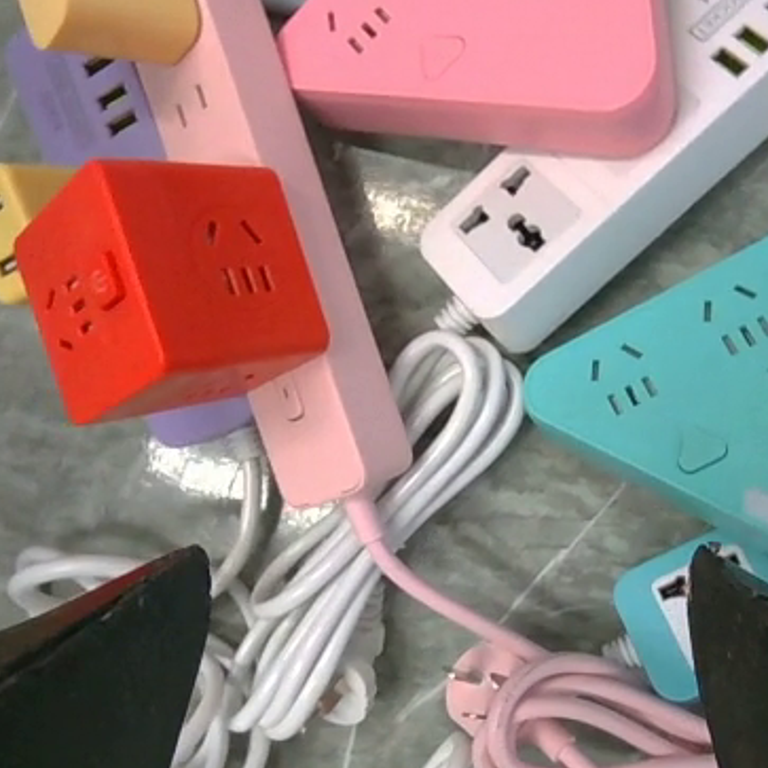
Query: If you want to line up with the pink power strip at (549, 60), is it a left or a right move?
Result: From what I can see, right.
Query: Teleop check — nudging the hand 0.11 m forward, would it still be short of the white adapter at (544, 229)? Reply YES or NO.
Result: YES
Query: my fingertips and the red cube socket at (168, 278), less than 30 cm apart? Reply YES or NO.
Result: YES
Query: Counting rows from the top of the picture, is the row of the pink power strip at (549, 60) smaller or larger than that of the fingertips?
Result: The row number is smaller for the pink power strip at (549, 60).
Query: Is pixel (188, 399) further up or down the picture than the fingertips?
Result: In the picture, pixel (188, 399) appears further up.
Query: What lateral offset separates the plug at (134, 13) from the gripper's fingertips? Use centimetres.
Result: 9.5 cm to the left, more or less.
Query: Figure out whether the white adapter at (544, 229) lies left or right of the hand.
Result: It's right for the white adapter at (544, 229).
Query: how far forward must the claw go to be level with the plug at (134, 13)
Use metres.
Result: Around 0.175 m forward.
